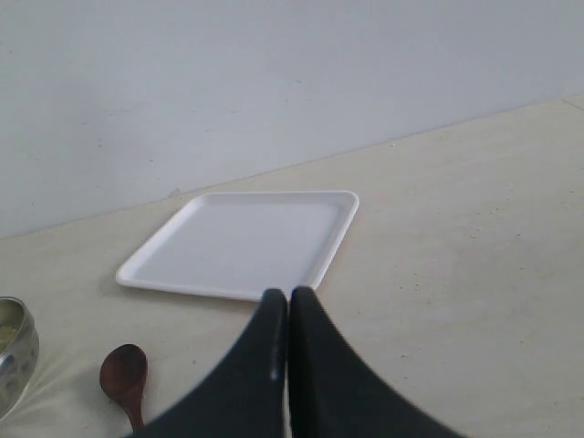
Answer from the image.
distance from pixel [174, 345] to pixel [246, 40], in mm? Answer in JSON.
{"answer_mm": 395}
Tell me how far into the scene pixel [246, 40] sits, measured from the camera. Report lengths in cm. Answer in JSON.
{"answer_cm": 60.1}
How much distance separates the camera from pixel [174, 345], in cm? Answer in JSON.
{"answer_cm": 41.9}
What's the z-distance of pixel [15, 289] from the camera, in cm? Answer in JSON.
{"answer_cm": 58.6}
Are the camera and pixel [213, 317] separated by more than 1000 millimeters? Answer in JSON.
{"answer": false}
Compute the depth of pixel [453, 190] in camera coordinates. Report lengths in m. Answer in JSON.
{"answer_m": 0.525}
